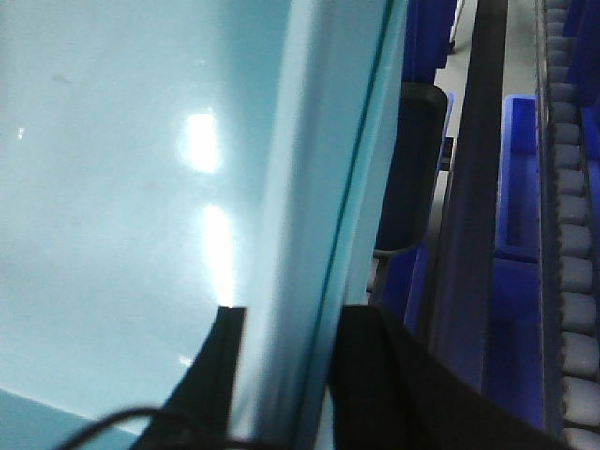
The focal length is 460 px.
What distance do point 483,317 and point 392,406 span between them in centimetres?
28.1

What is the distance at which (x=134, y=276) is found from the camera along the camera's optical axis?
0.184m

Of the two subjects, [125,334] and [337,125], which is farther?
[125,334]

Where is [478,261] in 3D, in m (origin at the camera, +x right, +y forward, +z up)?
(0.137, 0.360, -0.040)

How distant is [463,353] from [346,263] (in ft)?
0.836

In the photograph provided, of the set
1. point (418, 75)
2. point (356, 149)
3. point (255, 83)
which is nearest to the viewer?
point (356, 149)

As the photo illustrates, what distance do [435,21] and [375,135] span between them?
1.410 ft

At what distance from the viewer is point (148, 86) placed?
0.591 ft

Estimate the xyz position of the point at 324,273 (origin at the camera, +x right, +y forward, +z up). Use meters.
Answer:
(0.005, 0.097, -0.013)

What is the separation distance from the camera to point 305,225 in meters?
0.083

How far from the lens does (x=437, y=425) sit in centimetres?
6.7

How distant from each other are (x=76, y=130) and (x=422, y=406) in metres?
0.175

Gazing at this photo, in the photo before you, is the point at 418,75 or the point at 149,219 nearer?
the point at 149,219

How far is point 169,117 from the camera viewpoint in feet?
0.589

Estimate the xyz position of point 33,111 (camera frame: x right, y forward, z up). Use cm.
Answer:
(-11.3, 19.7, 4.2)

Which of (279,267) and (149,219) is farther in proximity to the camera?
(149,219)

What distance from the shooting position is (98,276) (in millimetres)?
189

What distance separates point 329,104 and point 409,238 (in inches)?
13.59

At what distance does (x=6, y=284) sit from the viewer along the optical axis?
202mm

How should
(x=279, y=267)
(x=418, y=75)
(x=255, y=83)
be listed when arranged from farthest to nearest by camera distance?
(x=418, y=75) > (x=255, y=83) > (x=279, y=267)

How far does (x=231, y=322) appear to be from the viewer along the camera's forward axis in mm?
99

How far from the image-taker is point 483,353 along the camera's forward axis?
31.7 centimetres

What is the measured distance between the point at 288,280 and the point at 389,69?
0.055m
